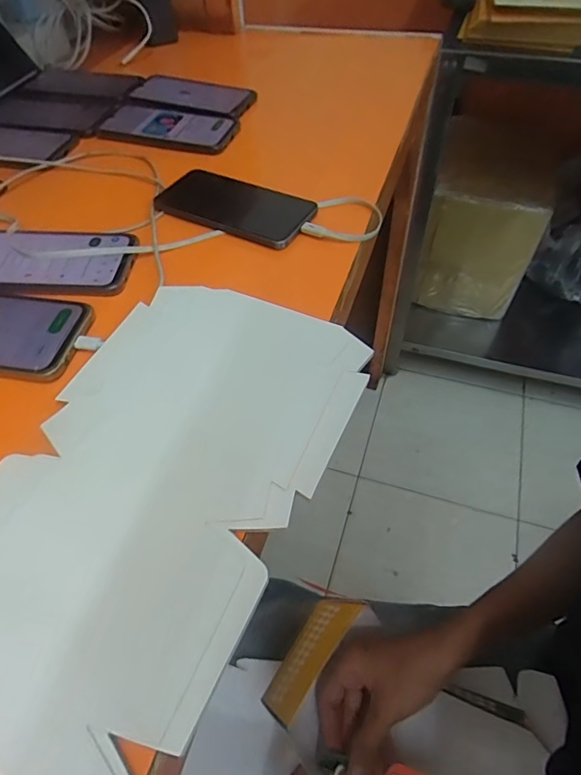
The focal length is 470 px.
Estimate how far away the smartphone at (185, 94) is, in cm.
66.0
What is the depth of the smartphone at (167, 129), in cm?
61.0
